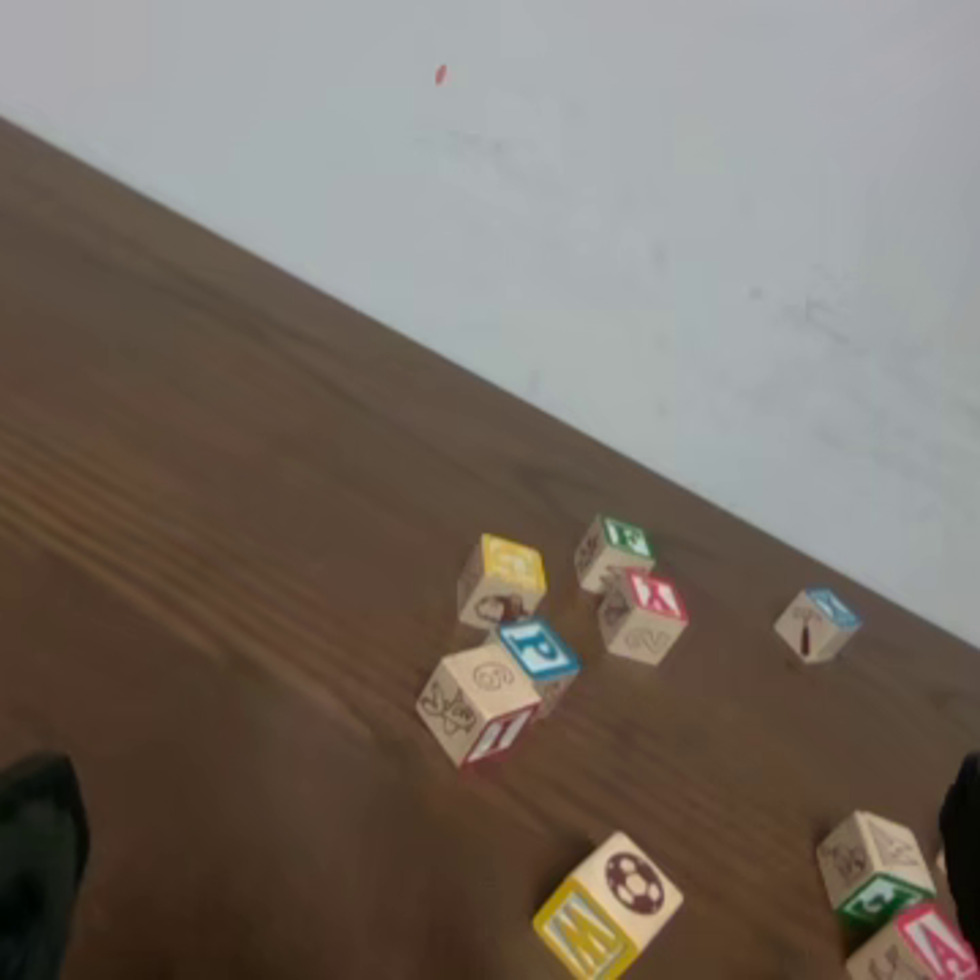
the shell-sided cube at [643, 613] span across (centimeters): 4.0
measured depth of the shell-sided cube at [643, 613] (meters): 0.416
